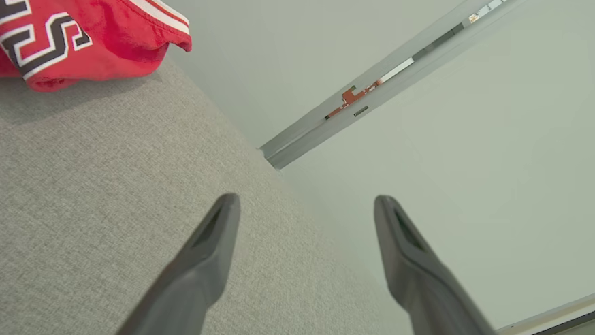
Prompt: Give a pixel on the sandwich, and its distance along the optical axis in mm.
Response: This photo doesn't show any sandwich.

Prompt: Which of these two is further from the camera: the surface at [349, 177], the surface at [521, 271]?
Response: the surface at [521, 271]

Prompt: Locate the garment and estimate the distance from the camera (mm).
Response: [28, 15], 174 millimeters

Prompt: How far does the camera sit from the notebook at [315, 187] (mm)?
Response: I can't tell, because I don't see any notebook.

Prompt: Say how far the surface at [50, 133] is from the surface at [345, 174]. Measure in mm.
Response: 680 millimeters

